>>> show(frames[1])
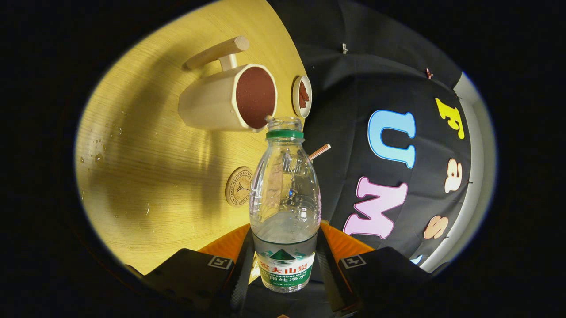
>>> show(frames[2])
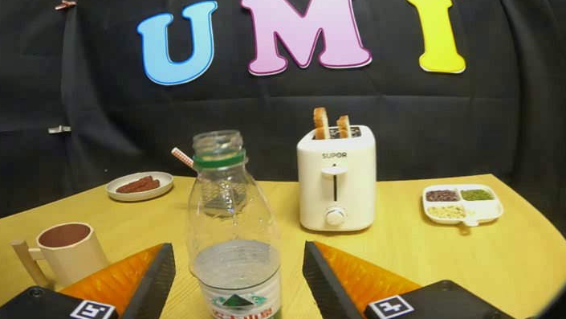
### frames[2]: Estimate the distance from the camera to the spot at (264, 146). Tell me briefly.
Approximately 29.1in.

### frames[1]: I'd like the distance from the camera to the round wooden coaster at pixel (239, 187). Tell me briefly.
11.5in.

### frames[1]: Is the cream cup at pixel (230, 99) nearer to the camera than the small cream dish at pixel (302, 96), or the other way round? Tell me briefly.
The cream cup sits closer.

